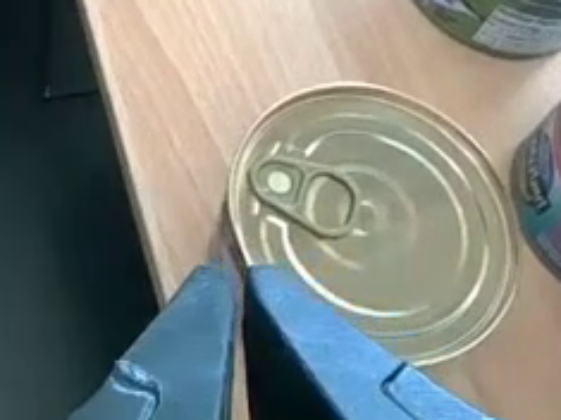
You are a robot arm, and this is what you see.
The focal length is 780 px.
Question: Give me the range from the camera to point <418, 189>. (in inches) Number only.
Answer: 9.5

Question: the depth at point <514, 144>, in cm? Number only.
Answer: 31.3

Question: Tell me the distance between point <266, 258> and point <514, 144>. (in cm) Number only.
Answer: 13.9

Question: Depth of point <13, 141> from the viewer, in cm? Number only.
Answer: 40.2

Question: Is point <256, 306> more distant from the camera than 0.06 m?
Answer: Yep.

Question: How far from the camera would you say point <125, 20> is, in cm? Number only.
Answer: 29.0

